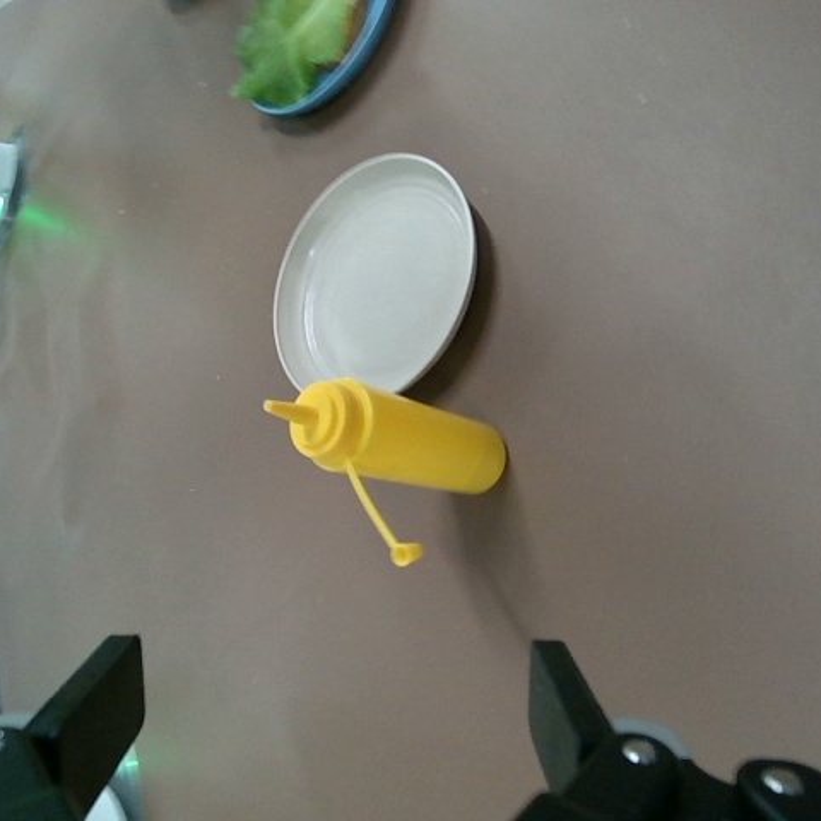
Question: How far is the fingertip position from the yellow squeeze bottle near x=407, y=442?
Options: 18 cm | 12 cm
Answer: 18 cm

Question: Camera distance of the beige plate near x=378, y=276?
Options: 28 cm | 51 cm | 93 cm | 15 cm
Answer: 51 cm

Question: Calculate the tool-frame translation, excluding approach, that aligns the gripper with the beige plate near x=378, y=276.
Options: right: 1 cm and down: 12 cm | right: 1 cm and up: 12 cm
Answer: right: 1 cm and up: 12 cm

